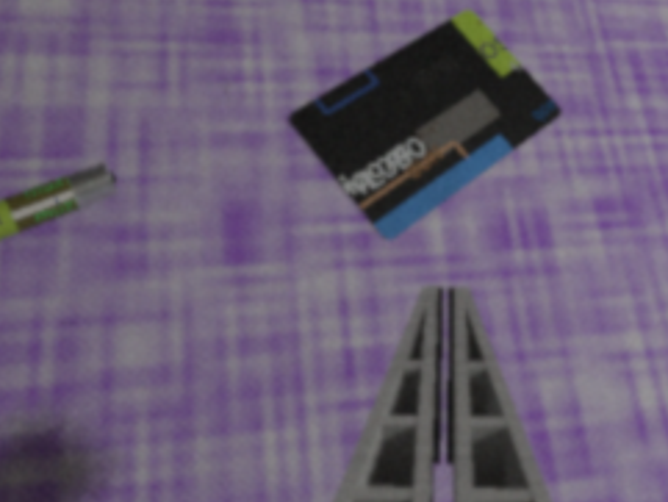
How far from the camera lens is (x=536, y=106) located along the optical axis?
0.961 feet

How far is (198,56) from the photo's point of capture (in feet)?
0.92

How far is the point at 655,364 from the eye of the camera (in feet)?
0.88

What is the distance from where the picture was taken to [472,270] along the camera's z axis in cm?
26.9

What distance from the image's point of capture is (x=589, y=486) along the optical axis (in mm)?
252

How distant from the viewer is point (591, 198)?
0.28m

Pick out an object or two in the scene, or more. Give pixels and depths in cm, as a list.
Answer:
- battery [29,209]: 24.4 cm
- card [425,120]: 28.4 cm
